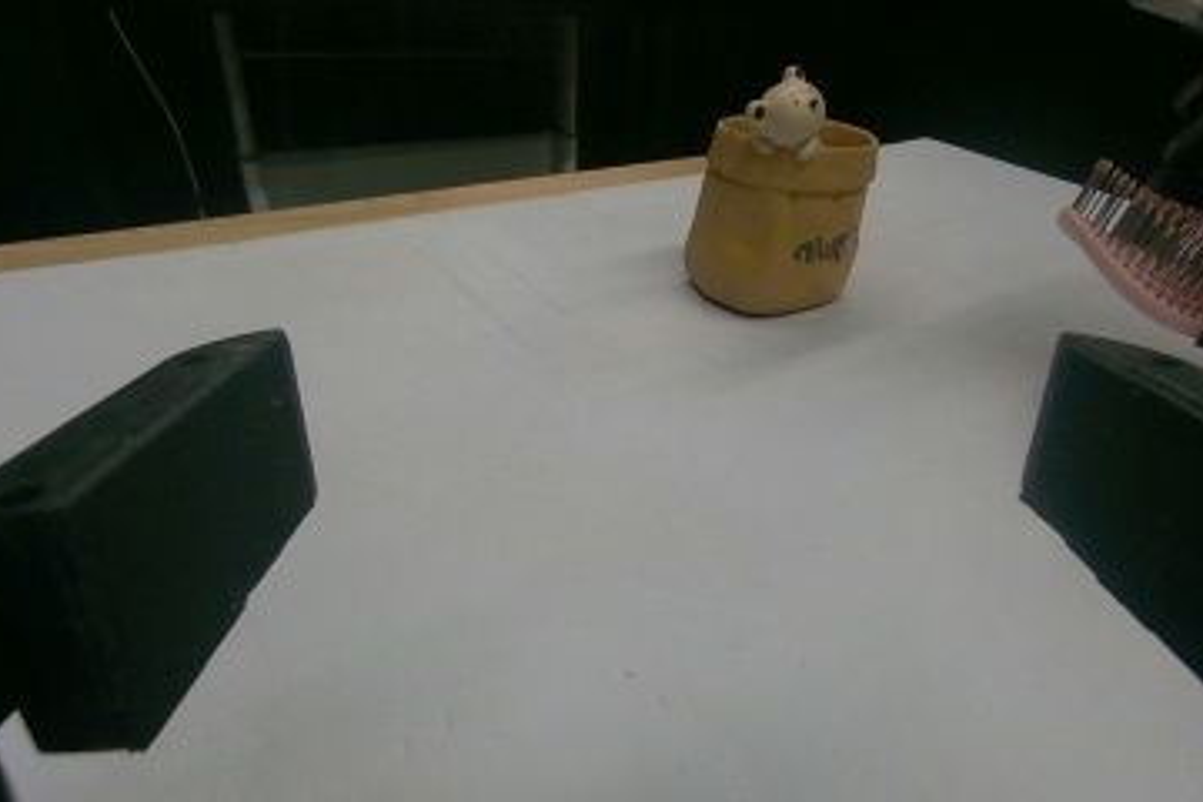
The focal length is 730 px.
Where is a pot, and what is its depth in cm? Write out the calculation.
Position in the image: (780, 212)
Edge pixels: (755, 316), (793, 150)
Size in pixels = √((793 - 755)² + (316 - 150)²) = 170 px
Real size ≈ 7.5 cm
Distance = focal length × real size / size in pixels = 730 × 7.5 / 170 = 32.2 cm
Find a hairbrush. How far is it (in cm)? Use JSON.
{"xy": [1194, 252], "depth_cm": 26.7}
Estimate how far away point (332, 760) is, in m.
0.152
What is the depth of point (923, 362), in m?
0.319
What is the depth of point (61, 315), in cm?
30.0
